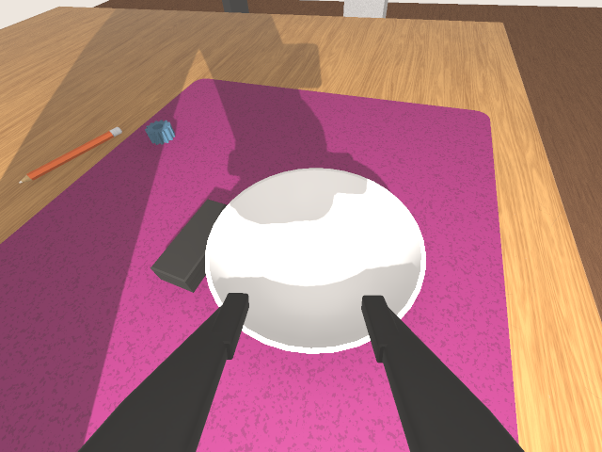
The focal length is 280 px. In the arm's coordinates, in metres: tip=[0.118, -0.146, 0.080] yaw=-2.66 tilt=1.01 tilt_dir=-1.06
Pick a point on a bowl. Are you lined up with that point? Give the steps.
Bowl: at (314, 257)
Spot straight below the gripper: (309, 346)
Gap right in the image ~ 0.003 m
Gap up in the image ~ 0.079 m
Image right, in the arm's axes = (cos(yaw), sin(yaw)) = (cos(-2.66), sin(-2.66)) = (-0.886, -0.463)
Image up, in the arm's axes = (-sin(yaw), cos(yaw)) = (0.463, -0.886)
Move = gap right * image right + gap up * image up = 0.003 * (-0.886, -0.463) + 0.079 * (0.463, -0.886) = (0.034, -0.071) m
Goal = tip + move = (0.118, -0.146) + (0.034, -0.071) = (0.152, -0.217) m
Distance to move = sqrt(0.034**2 + (-0.071)**2) = 0.079 m
Lined up (within 0.02 m)? 0.079 >= 0.02, so no
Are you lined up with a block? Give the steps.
Block: at (189, 250)
Spot straight below the gripper: (309, 346)
Gap right in the image ~ -0.097 m
Gap up in the image ~ 0.076 m
Image right, in the arm's axes = (cos(yaw), sin(yaw)) = (cos(-2.66), sin(-2.66)) = (-0.886, -0.463)
Image up, in the arm's axes = (-sin(yaw), cos(yaw)) = (0.463, -0.886)
Move = gap right * image right + gap up * image up = -0.097 * (-0.886, -0.463) + 0.076 * (0.463, -0.886) = (0.121, -0.022) m
Goal = tip + move = (0.118, -0.146) + (0.121, -0.022) = (0.239, -0.168) m
Distance to move = sqrt(0.121**2 + (-0.022)**2) = 0.123 m
Lined up (within 0.02 m)? 0.123 >= 0.02, so no
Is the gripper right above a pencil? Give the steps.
Pencil: at (71, 155)
Spot straight below the gripper: (309, 346)
Gap right in the image ~ -0.291 m
Gap up in the image ~ 0.224 m
Image right, in the arm's axes = (cos(yaw), sin(yaw)) = (cos(-2.66), sin(-2.66)) = (-0.886, -0.463)
Image up, in the arm's axes = (-sin(yaw), cos(yaw)) = (0.463, -0.886)
Move = gap right * image right + gap up * image up = -0.291 * (-0.886, -0.463) + 0.224 * (0.463, -0.886) = (0.362, -0.064) m
Goal = tip + move = (0.118, -0.146) + (0.362, -0.064) = (0.480, -0.210) m
Distance to move = sqrt(0.362**2 + (-0.064)**2) = 0.368 m
Lined up (within 0.02 m)? 0.368 >= 0.02, so no
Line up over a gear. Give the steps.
Gear: at (160, 132)
Spot straight below the gripper: (309, 346)
Gap right in the image ~ -0.185 m
Gap up in the image ~ 0.252 m
Image right, in the arm's axes = (cos(yaw), sin(yaw)) = (cos(-2.66), sin(-2.66)) = (-0.886, -0.463)
Image up, in the arm's axes = (-sin(yaw), cos(yaw)) = (0.463, -0.886)
Move = gap right * image right + gap up * image up = -0.185 * (-0.886, -0.463) + 0.252 * (0.463, -0.886) = (0.281, -0.138) m
Goal = tip + move = (0.118, -0.146) + (0.281, -0.138) = (0.399, -0.284) m
Distance to move = sqrt(0.281**2 + (-0.138)**2) = 0.313 m
Already lined up (within 0.02 m)? 0.313 >= 0.02, so no
